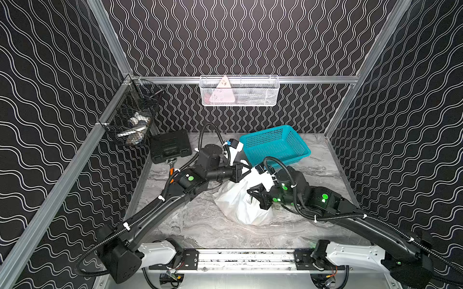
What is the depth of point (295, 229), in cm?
84.3
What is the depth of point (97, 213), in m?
0.727
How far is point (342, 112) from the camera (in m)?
1.096
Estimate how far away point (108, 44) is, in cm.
80.3
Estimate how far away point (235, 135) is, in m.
1.232
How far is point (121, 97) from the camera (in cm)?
83.4
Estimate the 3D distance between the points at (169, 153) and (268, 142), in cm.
61.8
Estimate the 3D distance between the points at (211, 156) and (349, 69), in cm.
88.4
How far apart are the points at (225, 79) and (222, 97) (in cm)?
9.1
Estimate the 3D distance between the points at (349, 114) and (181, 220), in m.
1.096
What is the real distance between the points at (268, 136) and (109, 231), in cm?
92.6
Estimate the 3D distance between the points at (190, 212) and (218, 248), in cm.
21.7
